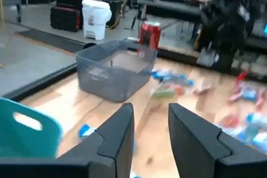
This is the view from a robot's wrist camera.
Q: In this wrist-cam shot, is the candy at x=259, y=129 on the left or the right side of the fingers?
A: From what I can see, right.
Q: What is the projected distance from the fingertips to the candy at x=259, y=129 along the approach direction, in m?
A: I'd say 0.288 meters.
